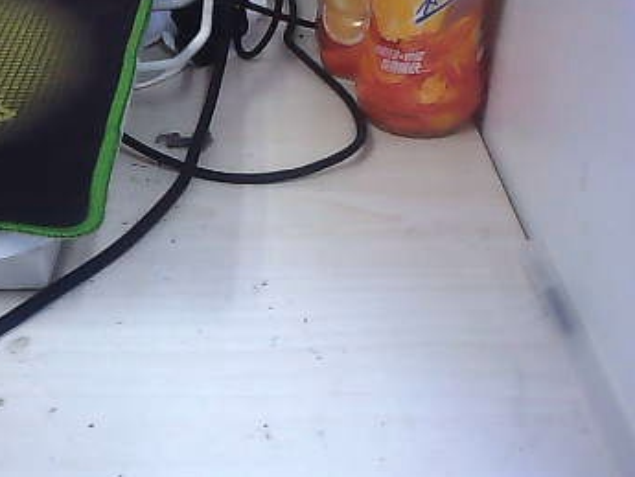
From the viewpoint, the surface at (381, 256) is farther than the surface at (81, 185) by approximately 8 centimeters.
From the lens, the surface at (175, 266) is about 35 centimeters away.
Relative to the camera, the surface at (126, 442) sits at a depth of 28 centimeters.
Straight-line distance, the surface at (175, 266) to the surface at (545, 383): 15 centimeters.
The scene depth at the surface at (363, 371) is 31 centimeters.
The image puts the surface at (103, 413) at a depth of 29 centimeters.
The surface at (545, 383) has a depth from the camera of 31 centimeters.
